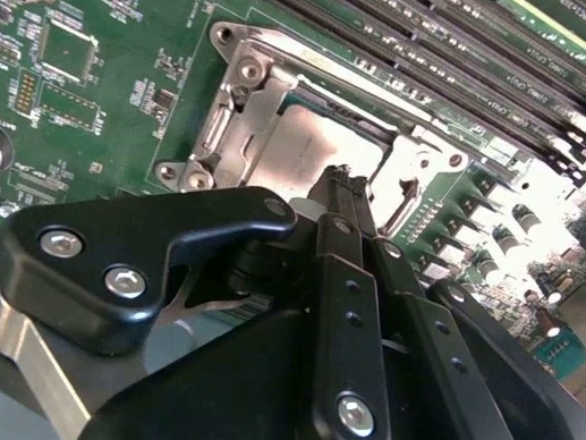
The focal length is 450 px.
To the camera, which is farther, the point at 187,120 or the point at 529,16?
the point at 187,120

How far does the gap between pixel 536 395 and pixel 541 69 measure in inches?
4.28

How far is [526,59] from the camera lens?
147 mm

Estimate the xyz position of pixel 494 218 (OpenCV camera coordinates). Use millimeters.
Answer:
(80, -1, 175)

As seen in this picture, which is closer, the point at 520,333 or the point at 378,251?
the point at 378,251

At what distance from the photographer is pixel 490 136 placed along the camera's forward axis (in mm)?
164

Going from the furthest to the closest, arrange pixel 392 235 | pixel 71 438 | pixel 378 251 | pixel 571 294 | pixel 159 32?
pixel 571 294, pixel 392 235, pixel 159 32, pixel 378 251, pixel 71 438

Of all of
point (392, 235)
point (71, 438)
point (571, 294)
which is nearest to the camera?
point (71, 438)

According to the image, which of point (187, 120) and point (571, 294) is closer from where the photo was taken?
point (187, 120)

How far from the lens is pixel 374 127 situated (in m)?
0.160

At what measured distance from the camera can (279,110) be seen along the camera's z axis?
0.510ft

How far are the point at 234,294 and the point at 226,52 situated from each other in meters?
0.085

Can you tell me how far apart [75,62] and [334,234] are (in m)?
0.110

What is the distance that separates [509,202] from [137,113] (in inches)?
5.79

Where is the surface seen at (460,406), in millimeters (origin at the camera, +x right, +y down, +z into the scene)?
(28, 31, 72)

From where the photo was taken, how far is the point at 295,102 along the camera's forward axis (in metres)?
0.154

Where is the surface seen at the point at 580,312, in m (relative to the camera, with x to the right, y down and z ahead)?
(0.128, 0.041, 0.194)

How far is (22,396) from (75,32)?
119 mm

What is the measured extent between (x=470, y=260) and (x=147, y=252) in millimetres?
154

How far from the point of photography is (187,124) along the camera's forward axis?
16.5cm

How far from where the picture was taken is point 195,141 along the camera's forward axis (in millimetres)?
168

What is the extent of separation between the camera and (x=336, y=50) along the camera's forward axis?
148 mm

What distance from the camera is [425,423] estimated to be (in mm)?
76
